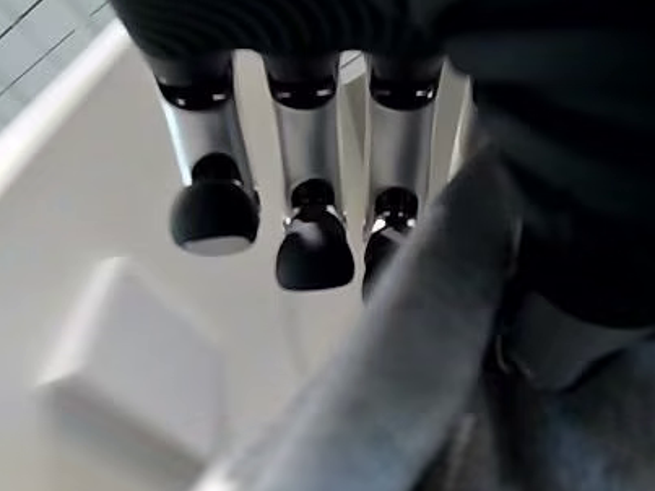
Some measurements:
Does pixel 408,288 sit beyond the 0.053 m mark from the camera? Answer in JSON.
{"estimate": true}
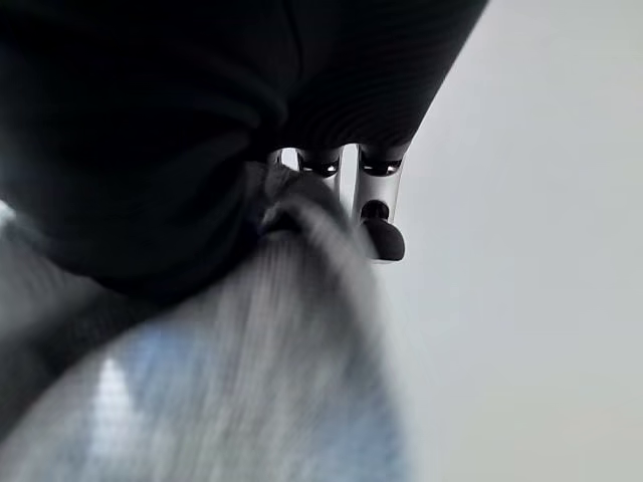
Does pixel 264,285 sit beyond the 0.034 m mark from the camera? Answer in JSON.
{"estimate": true}
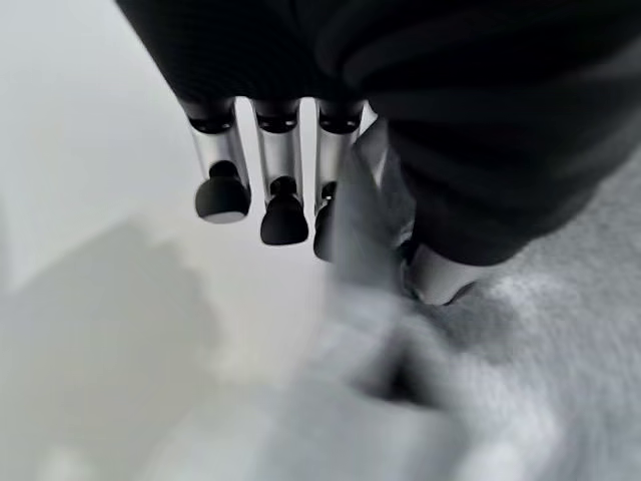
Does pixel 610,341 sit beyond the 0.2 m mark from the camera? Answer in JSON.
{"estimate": false}
